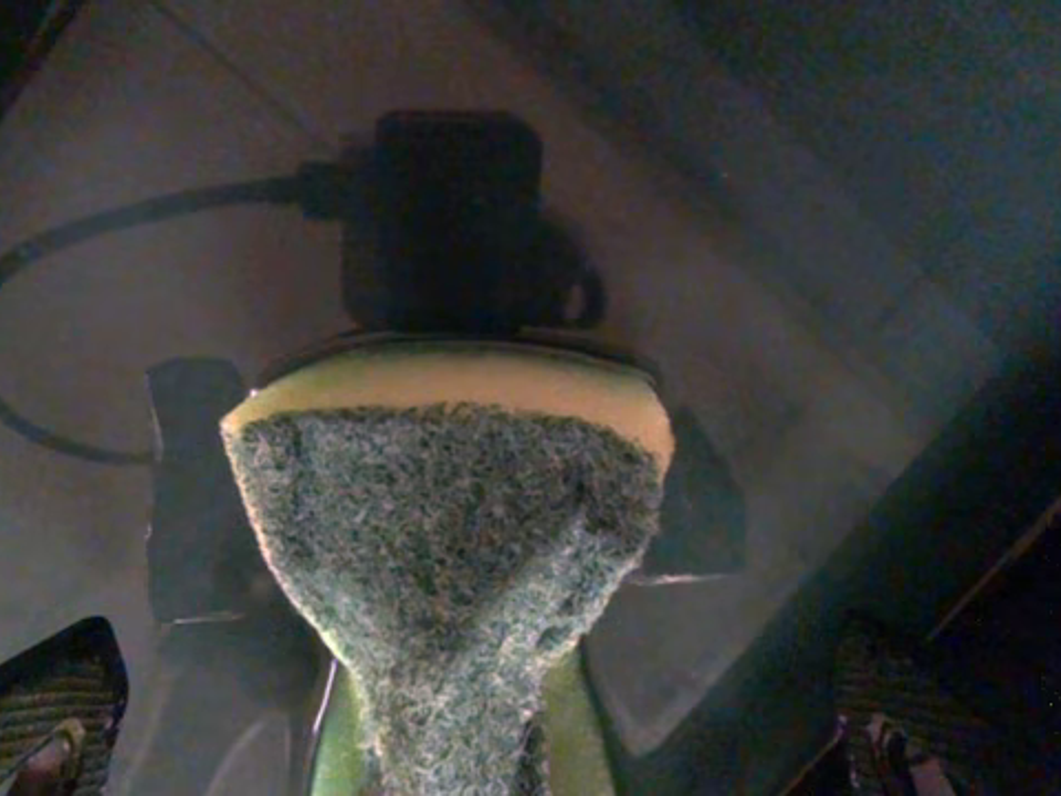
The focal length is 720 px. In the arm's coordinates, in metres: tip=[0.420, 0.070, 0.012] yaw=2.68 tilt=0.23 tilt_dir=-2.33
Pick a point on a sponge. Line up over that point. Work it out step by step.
Sponge: pixel (445, 551)
Going straight down, the gripper lands at: (475, 653)
Error right in the image ~ -0.004 m
Error up in the image ~ 0.021 m
Image right, in the arm's axes = (cos(yaw), sin(yaw)) = (cos(2.68), sin(2.68)) = (-0.895, 0.445)
Image up, in the arm's axes = (-sin(yaw), cos(yaw)) = (-0.445, -0.895)
Move = error right * image right + error up * image up = -0.004 * (-0.895, 0.445) + 0.021 * (-0.445, -0.895) = (-0.006, -0.021) m
New position = tip + move = (0.420, 0.070) + (-0.006, -0.021) = (0.414, 0.049) m
Distance to move = sqrt((-0.006)**2 + (-0.021)**2) = 0.022 m
Lined up already (within 0.02 m)? 0.022 >= 0.02, so no
